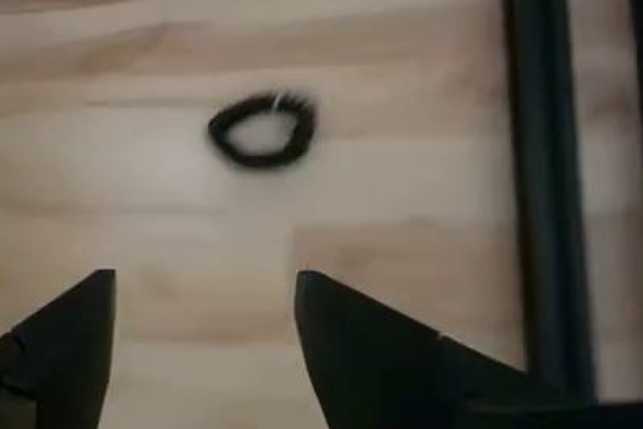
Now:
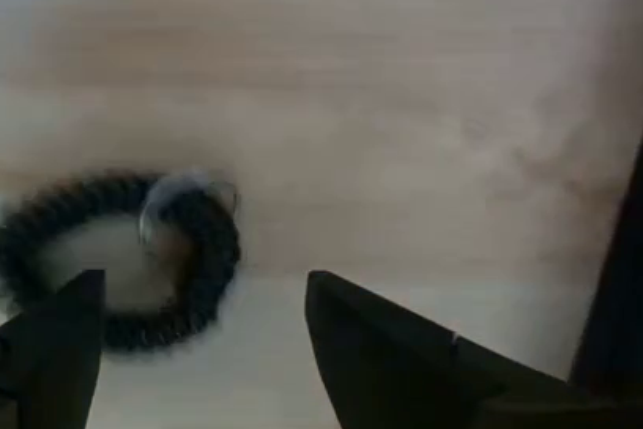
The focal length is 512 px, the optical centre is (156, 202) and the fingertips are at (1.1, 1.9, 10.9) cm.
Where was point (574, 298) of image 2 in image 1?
[502, 143]
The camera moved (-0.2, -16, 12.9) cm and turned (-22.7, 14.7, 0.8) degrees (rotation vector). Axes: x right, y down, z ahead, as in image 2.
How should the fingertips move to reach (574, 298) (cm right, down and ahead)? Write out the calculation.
Same point in image 1: (502, 143)
Lens distortion: small
Corrected for the turn = (502, 143) rotated by (22.7, -14.7, -0.8) degrees = (363, -66)
Parallax in y = -66 - 298 = -364 px
Pixels from centre = -66 - 202 = -268 px
Depth = (focal length × move down - pixels from centre × move ahead) / parallax = (512 × (-16) - (-268) × 12.9) / (-364) = (-8192 - (-3457.2)) / (-364) = -4734.8 / (-364) = 13.0 cm
Right of the camera ≈ 10.8 cm
Down from the camera ≈ 2.5 cm
Offset = (right, down, depth) - fingertips = (10.8, 2.5, 13.0) - (1.1, 1.9, 10.9) = (9.7, 0.6, 2.1) cm
Between the fingers? no
